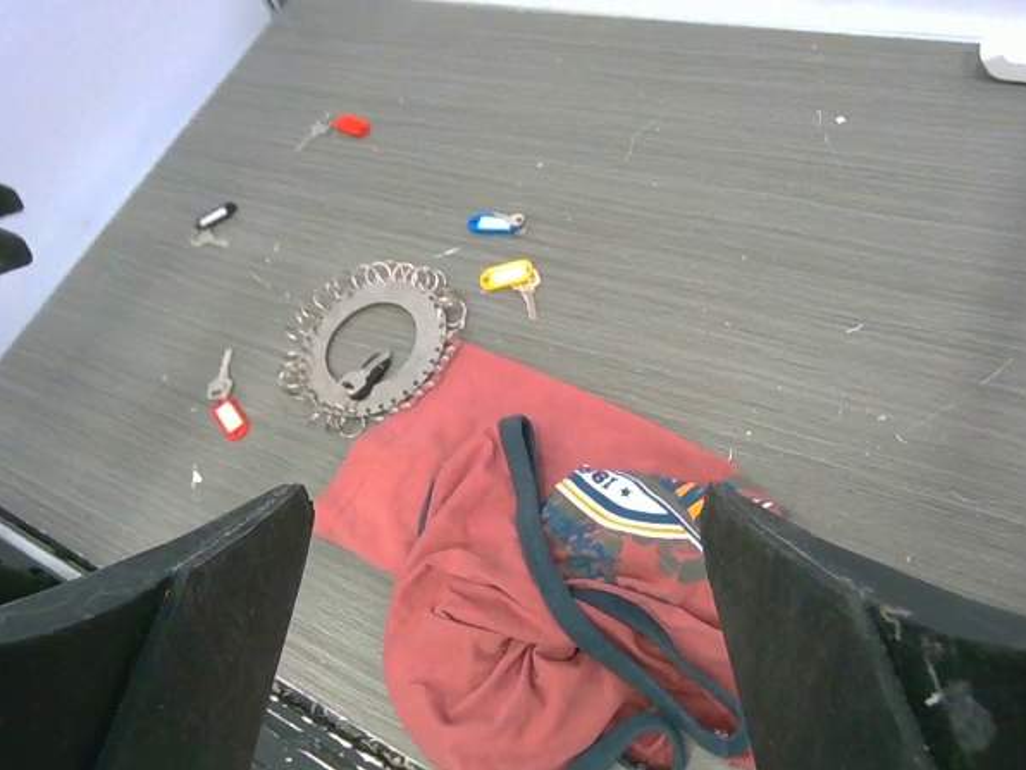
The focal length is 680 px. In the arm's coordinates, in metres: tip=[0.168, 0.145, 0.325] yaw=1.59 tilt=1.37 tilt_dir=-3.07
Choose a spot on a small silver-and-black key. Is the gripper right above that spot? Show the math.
Small silver-and-black key: pixel (370, 369)
Where the gripper would land: (627, 670)
Error right in the image ~ -0.198 m
Error up in the image ~ 0.252 m
Image right, in the arm's axes = (cos(yaw), sin(yaw)) = (cos(1.59), sin(1.59)) = (-0.019, 1.000)
Image up, in the arm's axes = (-sin(yaw), cos(yaw)) = (-1.000, -0.019)
Move = error right * image right + error up * image up = -0.198 * (-0.019, 1.000) + 0.252 * (-1.000, -0.019) = (-0.248, -0.203) m
Target = tip + move = (0.168, 0.145) + (-0.248, -0.203) = (-0.080, -0.058) m
Distance to move = sqrt((-0.248)**2 + (-0.203)**2) = 0.320 m
Lined up (within 0.02 m)? 0.320 >= 0.02, so no
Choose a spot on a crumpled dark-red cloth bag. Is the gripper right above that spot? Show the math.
Crumpled dark-red cloth bag: pixel (522, 638)
Where the gripper would land: (627, 670)
Error right in the image ~ -0.059 m
Error up in the image ~ 0.018 m
Image right, in the arm's axes = (cos(yaw), sin(yaw)) = (cos(1.59), sin(1.59)) = (-0.019, 1.000)
Image up, in the arm's axes = (-sin(yaw), cos(yaw)) = (-1.000, -0.019)
Move = error right * image right + error up * image up = -0.059 * (-0.019, 1.000) + 0.018 * (-1.000, -0.019) = (-0.017, -0.059) m
Target = tip + move = (0.168, 0.145) + (-0.017, -0.059) = (0.151, 0.086) m
Distance to move = sqrt((-0.017)**2 + (-0.059)**2) = 0.061 m
Lined up (within 0.02 m)? 0.061 >= 0.02, so no
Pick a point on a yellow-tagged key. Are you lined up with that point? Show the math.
Yellow-tagged key: pixel (510, 274)
Where the gripper would land: (627, 670)
Error right in the image ~ -0.076 m
Error up in the image ~ 0.323 m
Image right, in the arm's axes = (cos(yaw), sin(yaw)) = (cos(1.59), sin(1.59)) = (-0.019, 1.000)
Image up, in the arm's axes = (-sin(yaw), cos(yaw)) = (-1.000, -0.019)
Move = error right * image right + error up * image up = -0.076 * (-0.019, 1.000) + 0.323 * (-1.000, -0.019) = (-0.322, -0.082) m
Target = tip + move = (0.168, 0.145) + (-0.322, -0.082) = (-0.154, 0.063) m
Distance to move = sqrt((-0.322)**2 + (-0.082)**2) = 0.332 m
Lined up (within 0.02 m)? 0.332 >= 0.02, so no
